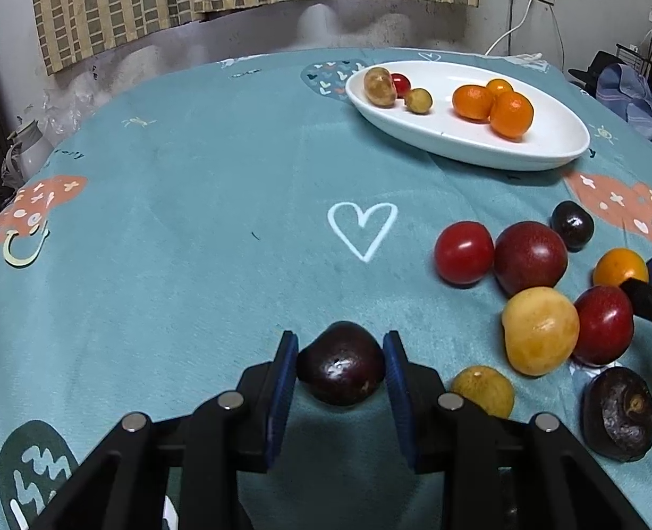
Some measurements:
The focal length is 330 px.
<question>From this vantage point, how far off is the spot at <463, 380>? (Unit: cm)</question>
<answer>The distance from the camera to the spot at <463, 380> is 11.4 cm.</answer>
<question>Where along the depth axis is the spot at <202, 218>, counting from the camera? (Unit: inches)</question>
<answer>The depth of the spot at <202, 218> is 8.1 in.</answer>
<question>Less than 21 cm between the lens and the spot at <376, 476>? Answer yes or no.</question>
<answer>yes</answer>
